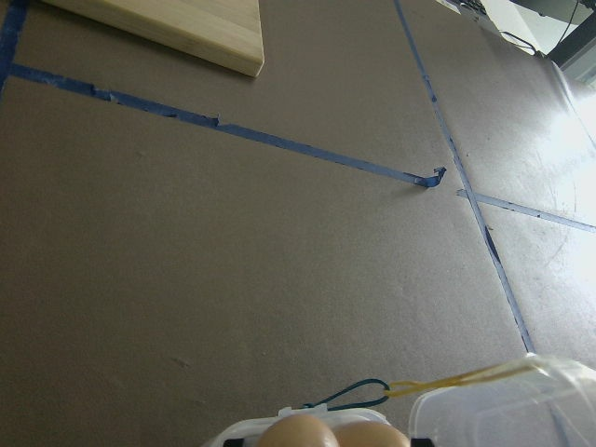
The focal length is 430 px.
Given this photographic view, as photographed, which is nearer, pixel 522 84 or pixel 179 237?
pixel 179 237

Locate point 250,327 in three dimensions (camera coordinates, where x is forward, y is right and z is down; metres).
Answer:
(0.241, -0.026, 0.056)

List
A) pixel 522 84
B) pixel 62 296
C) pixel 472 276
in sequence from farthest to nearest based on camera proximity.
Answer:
pixel 522 84 > pixel 472 276 > pixel 62 296

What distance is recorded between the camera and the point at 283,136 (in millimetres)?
336

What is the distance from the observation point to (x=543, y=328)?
15.02 inches

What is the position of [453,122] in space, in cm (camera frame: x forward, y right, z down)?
(49.9, 17.8, -11.9)

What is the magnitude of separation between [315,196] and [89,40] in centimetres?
18.4

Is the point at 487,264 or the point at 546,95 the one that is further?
the point at 546,95

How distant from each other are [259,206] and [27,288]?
14.0cm

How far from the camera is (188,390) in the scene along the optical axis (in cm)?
20.7

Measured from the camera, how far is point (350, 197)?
33.9 cm

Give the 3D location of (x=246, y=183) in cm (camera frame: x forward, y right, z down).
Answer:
(29.2, -3.5, -2.8)

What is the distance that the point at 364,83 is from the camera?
441 mm

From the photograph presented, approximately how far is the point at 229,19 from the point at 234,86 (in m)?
0.061

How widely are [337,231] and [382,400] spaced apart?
116 mm

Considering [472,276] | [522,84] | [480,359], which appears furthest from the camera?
[522,84]

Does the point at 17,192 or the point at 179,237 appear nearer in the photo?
the point at 17,192

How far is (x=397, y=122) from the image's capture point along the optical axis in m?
0.434

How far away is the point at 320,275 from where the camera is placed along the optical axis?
11.20 inches

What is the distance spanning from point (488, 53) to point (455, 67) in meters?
0.147

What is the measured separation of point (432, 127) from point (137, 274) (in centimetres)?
35.9

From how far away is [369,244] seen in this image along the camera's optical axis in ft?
1.059

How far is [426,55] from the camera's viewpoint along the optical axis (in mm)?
557
